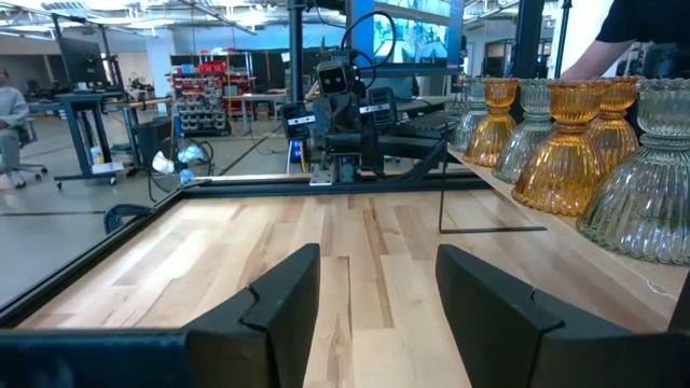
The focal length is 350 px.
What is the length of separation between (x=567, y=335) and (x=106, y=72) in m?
4.156

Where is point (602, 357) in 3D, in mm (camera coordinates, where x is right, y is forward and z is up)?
(34, 46, -21)

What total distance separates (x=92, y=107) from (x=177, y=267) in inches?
141.54

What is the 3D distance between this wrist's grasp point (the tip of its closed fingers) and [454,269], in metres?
0.025

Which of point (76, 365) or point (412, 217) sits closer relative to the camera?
point (76, 365)

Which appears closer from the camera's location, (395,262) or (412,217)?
(395,262)

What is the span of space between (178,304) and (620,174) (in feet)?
1.480

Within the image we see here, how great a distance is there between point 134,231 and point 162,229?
4.5 cm

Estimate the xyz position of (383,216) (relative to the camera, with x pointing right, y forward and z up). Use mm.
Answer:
(63, 620, -28)

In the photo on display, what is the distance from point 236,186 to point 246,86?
3910mm

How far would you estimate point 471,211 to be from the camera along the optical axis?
2.008 feet

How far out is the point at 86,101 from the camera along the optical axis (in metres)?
3.148

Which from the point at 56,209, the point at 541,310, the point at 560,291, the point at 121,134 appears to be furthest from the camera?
the point at 121,134

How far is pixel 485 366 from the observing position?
0.253ft

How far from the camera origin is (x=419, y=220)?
1.969 ft

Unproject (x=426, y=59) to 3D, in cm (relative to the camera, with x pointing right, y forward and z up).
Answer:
(27.2, 120.1, 48.5)

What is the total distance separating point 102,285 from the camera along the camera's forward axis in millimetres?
461

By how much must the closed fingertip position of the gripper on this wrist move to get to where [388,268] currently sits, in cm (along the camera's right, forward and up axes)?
(4.4, 35.5, -7.2)

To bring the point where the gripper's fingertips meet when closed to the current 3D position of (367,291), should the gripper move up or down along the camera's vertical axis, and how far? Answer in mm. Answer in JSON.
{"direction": "down", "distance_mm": 91}

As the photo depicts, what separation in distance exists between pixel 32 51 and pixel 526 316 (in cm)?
511.0

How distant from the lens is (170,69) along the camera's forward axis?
3.990 m

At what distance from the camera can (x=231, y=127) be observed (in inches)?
174.25

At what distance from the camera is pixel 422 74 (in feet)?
3.957

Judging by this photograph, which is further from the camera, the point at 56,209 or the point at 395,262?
the point at 56,209

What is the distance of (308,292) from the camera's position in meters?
0.087

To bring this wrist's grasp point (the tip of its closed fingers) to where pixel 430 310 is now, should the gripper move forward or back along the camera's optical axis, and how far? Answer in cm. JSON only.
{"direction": "forward", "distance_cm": 27.3}

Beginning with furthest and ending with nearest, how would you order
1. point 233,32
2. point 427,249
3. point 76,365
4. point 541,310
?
1. point 233,32
2. point 427,249
3. point 541,310
4. point 76,365
